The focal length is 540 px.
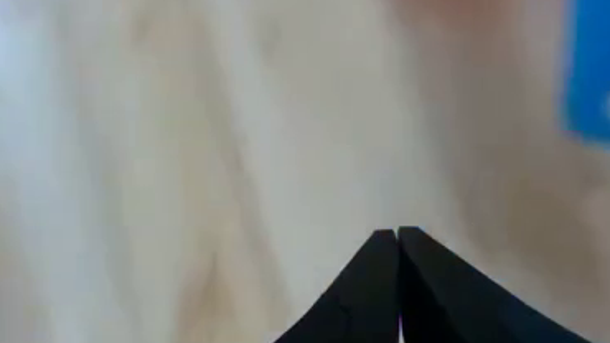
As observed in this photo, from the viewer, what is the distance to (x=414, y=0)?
0.18 m

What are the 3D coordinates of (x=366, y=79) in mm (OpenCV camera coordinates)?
(22, -32, 185)

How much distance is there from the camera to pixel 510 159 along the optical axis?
6.47 inches

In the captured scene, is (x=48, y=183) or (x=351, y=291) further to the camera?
(x=48, y=183)

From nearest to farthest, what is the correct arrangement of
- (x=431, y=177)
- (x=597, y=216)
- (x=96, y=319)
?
(x=597, y=216) < (x=431, y=177) < (x=96, y=319)

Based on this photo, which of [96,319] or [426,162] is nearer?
[426,162]

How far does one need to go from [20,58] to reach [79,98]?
0.04m

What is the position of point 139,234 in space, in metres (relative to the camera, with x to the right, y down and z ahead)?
(-0.069, 0.027, 0.231)

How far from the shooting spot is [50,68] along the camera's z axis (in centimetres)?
25.2

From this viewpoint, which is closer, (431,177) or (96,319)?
(431,177)

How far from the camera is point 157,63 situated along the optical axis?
22.5cm

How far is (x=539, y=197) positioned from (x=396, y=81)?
0.06 metres

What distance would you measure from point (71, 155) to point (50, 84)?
3.5 centimetres

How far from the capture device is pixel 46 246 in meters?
0.26

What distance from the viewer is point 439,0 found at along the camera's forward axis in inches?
6.79

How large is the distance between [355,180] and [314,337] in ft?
0.42

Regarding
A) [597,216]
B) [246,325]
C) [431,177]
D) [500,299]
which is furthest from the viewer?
[246,325]

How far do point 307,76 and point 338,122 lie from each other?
2.1 cm

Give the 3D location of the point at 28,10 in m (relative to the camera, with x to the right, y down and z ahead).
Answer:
(-0.129, -0.076, 0.258)

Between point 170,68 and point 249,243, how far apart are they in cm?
7.9

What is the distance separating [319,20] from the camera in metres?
0.19

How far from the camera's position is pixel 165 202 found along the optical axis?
22.5 centimetres

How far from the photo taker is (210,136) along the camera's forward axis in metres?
0.21
